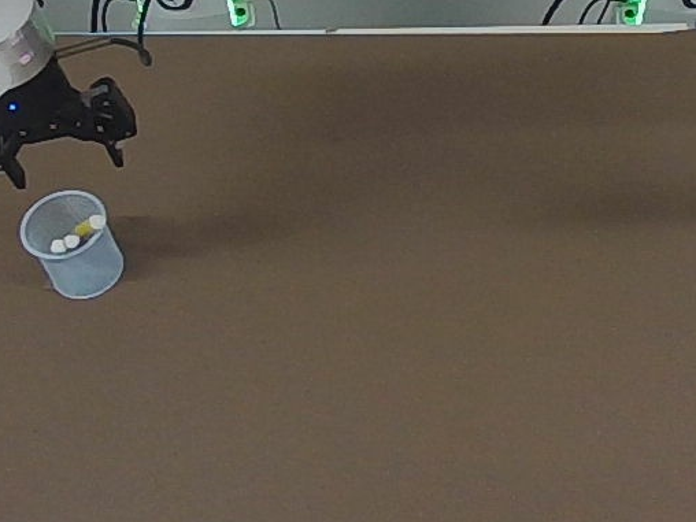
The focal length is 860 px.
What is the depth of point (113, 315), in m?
0.970
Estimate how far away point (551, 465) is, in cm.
88.0
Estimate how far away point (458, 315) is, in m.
0.980
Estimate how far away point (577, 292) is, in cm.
99.7
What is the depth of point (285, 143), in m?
1.118
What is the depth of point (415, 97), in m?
1.172
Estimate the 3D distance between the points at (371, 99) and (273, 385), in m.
0.425
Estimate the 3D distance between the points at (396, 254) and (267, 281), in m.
0.154
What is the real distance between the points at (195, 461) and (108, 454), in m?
0.090
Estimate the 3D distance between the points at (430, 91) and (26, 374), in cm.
60.3
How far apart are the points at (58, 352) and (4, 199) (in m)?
0.233
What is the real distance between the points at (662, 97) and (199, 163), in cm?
62.7
